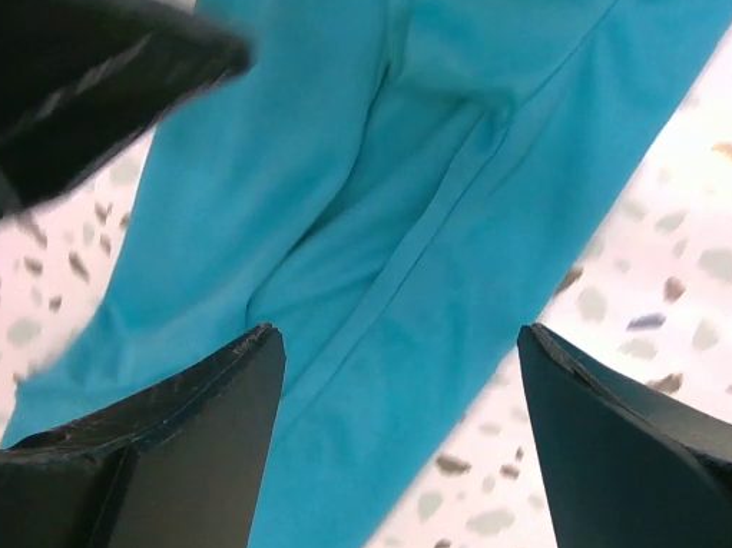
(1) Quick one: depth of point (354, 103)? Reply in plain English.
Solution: Close to 0.268m.
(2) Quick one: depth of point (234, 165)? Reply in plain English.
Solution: Close to 0.294m.
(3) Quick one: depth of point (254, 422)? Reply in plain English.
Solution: Close to 0.123m.
